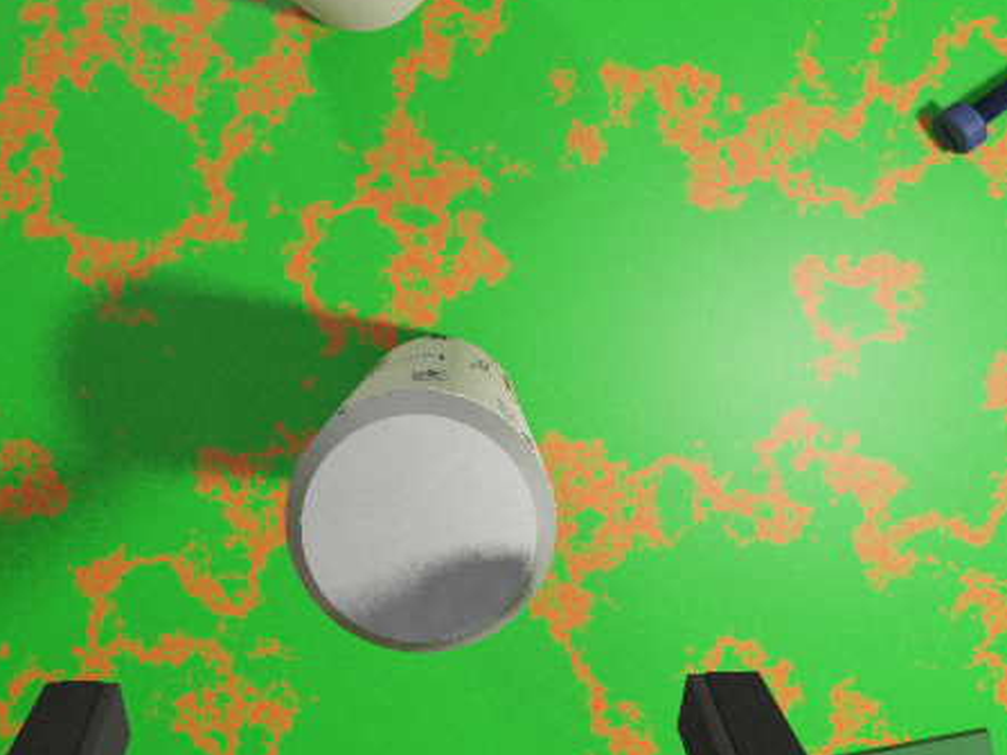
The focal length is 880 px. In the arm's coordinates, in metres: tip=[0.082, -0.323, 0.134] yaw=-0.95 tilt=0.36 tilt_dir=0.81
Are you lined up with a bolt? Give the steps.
Bolt: pixel (969, 120)
Spot straight below the gripper: (419, 594)
Error right in the picture ≈ 0.159 m
Error up in the picture ≈ 0.103 m
Picture right, in the arm's axes = (cos(yaw), sin(yaw)) = (cos(-0.95), sin(-0.95)) = (0.582, -0.813)
Picture up, in the arm's axes = (-sin(yaw), cos(yaw)) = (0.813, 0.582)
Move = error right × picture right + error up × picture up = 0.159 × (0.582, -0.813) + 0.103 × (0.813, 0.582) = (0.176, -0.069) m
New position = tip + move = (0.082, -0.323) + (0.176, -0.069) = (0.258, -0.392) m
Length of the move = √(0.176² + (-0.069)²) = 0.189 m
Lined up (within 0.02 m)? 0.189 ≥ 0.02, so no
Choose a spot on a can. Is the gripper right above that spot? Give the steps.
Can: pixel (424, 503)
Spot straight below the gripper: (419, 594)
Error right in the picture ≈ 0.001 m
Error up in the picture ≈ 0.018 m
Picture right, in the arm's axes = (cos(yaw), sin(yaw)) = (cos(-0.95), sin(-0.95)) = (0.582, -0.813)
Picture up, in the arm's axes = (-sin(yaw), cos(yaw)) = (0.813, 0.582)
Move = error right × picture right + error up × picture up = 0.001 × (0.582, -0.813) + 0.018 × (0.813, 0.582) = (0.015, 0.010) m
New position = tip + move = (0.082, -0.323) + (0.015, 0.010) = (0.097, -0.313) m
Length of the move = √(0.015² + 0.010²) = 0.018 m
Lined up (within 0.02 m)? 0.018 < 0.02, so yes
